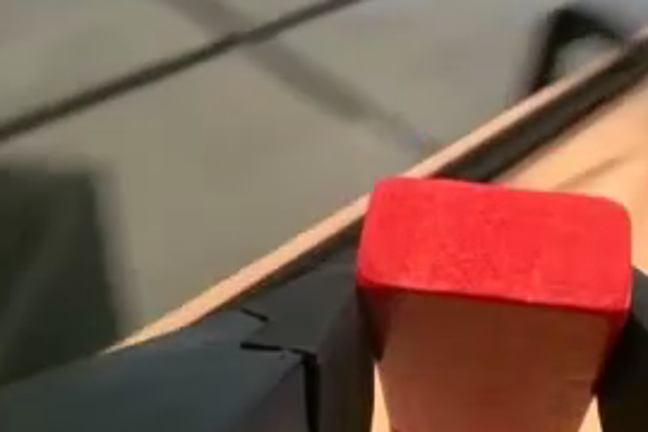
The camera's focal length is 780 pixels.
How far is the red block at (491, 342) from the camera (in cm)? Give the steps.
Real size ≈ 2.8 cm
Endpoints: (379, 330), (605, 355)
Apparent size = sqrt((605 - 379)^2 + (355 - 330)^2) = 227 px
Distance from the camera = focal length * real size / apparent size = 780 * 2.8 / 227 = 9.6 cm
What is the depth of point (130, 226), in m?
1.665
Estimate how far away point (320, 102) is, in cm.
210.5
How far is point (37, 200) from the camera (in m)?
0.867
